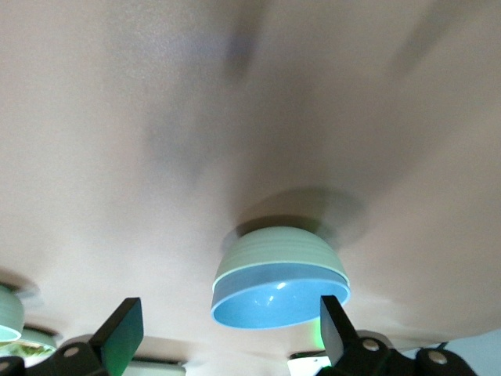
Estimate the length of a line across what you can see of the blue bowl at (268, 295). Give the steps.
True size ≈ 12.4 cm
Edge pixels: (213, 296), (349, 296)
Size in pixels = 349 - 213 = 136 px
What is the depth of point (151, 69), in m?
0.18
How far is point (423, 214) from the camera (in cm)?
29.6
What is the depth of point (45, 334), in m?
0.63
